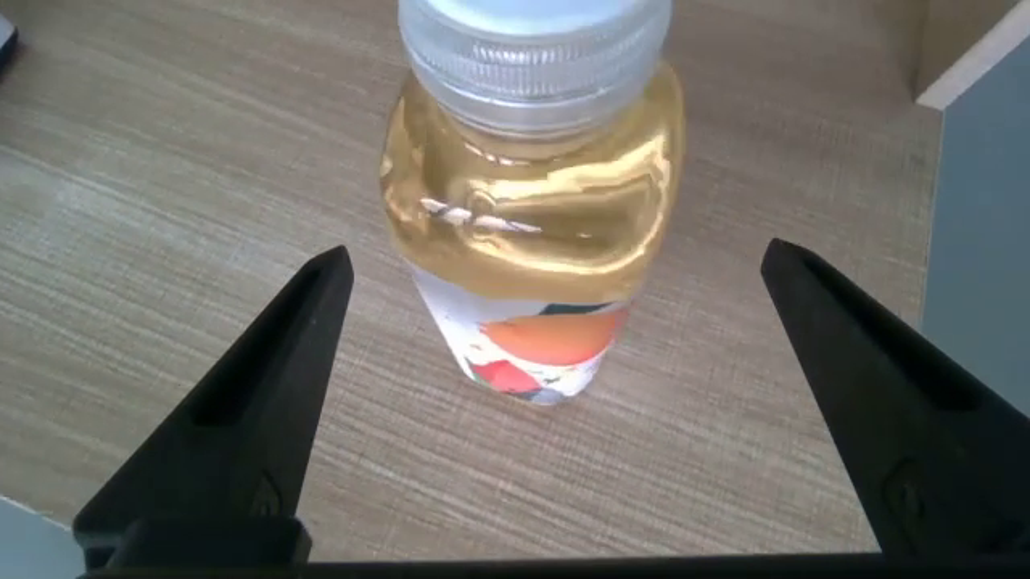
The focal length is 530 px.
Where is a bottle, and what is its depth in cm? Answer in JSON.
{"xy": [531, 166], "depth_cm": 8.7}
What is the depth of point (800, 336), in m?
0.107
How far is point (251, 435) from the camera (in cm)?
7.2
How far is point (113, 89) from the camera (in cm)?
28.0
